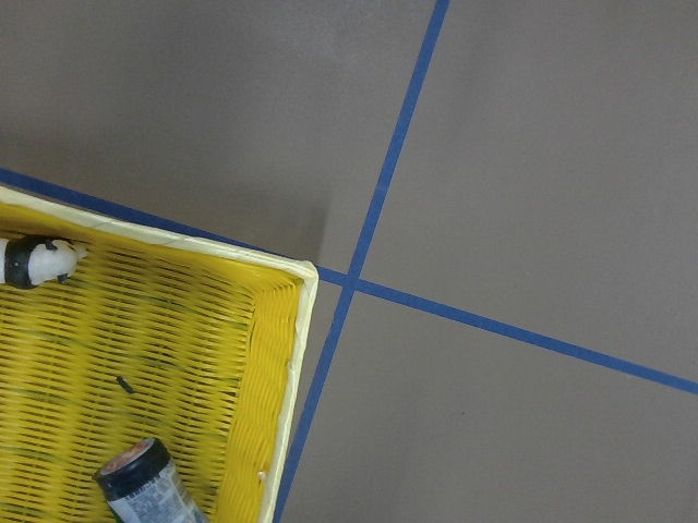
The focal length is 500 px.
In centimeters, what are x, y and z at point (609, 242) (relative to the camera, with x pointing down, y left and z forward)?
(-1.5, -22.0, 42.6)

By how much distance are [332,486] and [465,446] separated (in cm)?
11.6

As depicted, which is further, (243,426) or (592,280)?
(592,280)

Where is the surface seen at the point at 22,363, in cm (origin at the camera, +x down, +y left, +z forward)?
(7.4, 23.4, 35.8)

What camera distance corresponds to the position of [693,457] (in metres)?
0.46

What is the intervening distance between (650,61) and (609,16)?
0.170 ft

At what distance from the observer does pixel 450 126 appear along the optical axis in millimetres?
399

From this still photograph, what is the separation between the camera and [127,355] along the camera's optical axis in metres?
0.37

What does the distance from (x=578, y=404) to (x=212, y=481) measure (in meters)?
0.31

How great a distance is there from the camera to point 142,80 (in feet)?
1.20

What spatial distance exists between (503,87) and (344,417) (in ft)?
0.97

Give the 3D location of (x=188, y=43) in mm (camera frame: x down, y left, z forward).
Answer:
(-159, 118, 368)

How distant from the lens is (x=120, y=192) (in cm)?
37.1

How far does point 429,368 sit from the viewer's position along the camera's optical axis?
1.357ft

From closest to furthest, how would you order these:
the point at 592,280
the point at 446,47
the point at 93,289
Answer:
the point at 93,289, the point at 446,47, the point at 592,280

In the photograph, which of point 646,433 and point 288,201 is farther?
point 646,433

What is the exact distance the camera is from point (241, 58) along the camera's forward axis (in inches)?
14.72

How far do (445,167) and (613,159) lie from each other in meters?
0.15

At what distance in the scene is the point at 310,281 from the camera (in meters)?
0.32

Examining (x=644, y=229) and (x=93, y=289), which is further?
(x=644, y=229)

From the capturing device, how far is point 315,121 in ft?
1.26

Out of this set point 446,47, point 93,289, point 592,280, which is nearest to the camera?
point 93,289

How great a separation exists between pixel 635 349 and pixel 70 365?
458 millimetres
